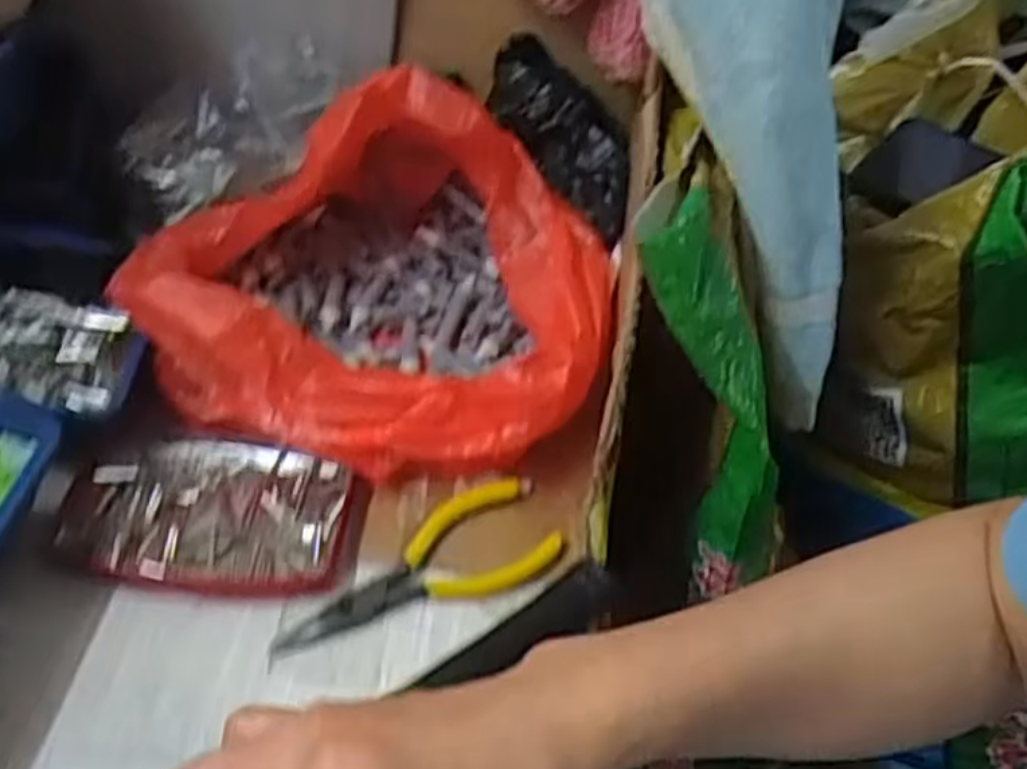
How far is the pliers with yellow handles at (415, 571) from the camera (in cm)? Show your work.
Edge pixels: (272, 658), (559, 531)
True size ≈ 13.4 cm
Size in pixels = √((559 - 272)² + (658 - 531)²) = 314 px
Focal length ≈ 990 px
Distance = focal length × true size / size in pixels = 990 × 13.4 / 314 = 42.2 cm
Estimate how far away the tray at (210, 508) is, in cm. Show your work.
Edge pixels: (67, 492), (360, 538)
True size ≈ 13.2 cm
Size in pixels = √((360 - 67)² + (538 - 492)²) = 297 px
Distance = focal length × true size / size in pixels = 990 × 13.2 / 297 = 44.0 cm
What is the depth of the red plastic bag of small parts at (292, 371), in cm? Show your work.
Edge pixels: (186, 417), (531, 159)
True size ≈ 22.0 cm
Size in pixels = √((531 - 186)² + (417 - 159)²) = 431 px
Distance = focal length × true size / size in pixels = 990 × 22.0 / 431 = 50.5 cm
